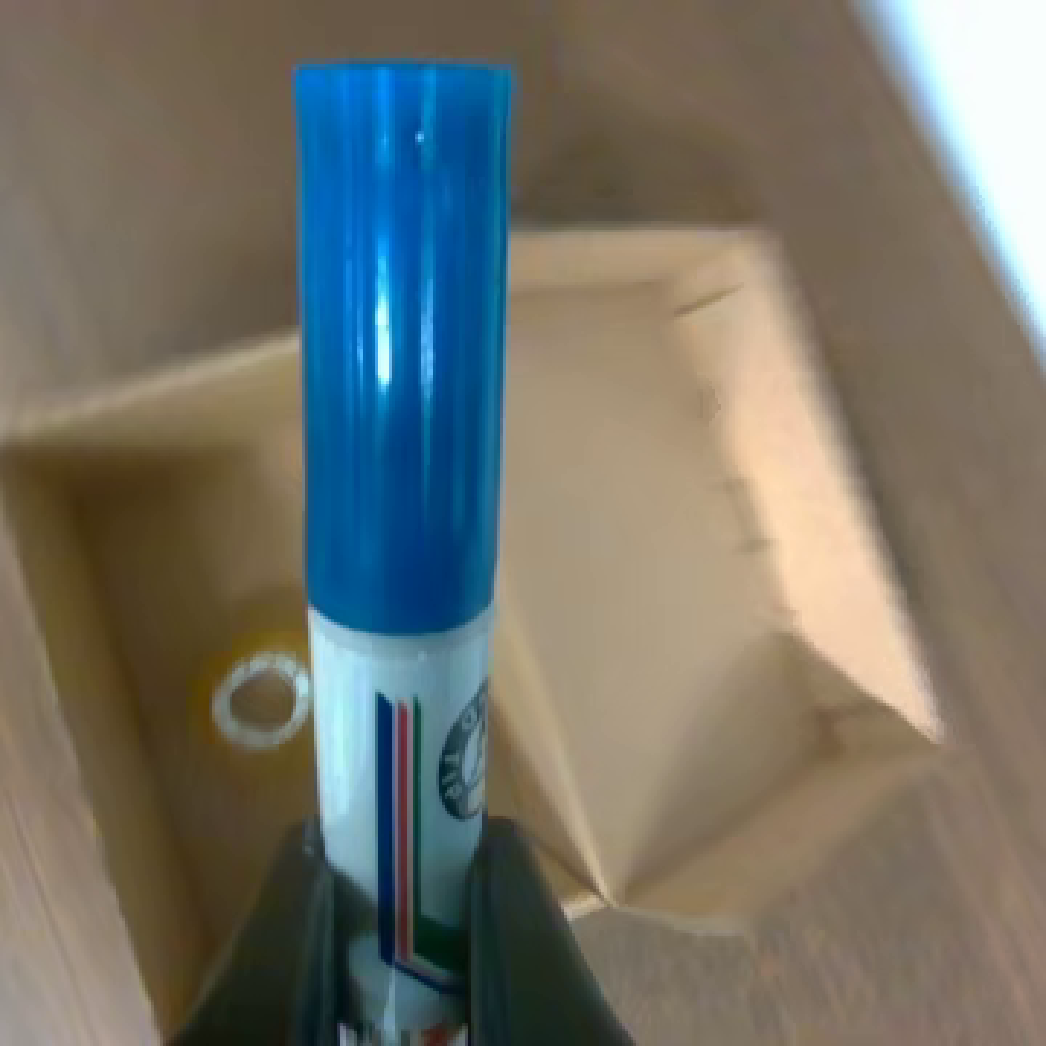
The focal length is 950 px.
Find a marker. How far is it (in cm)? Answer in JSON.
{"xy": [402, 126], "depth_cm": 5.9}
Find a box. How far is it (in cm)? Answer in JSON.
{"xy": [713, 722], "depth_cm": 31.4}
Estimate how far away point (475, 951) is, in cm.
6.9
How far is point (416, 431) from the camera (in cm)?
6.5
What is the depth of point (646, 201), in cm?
40.9
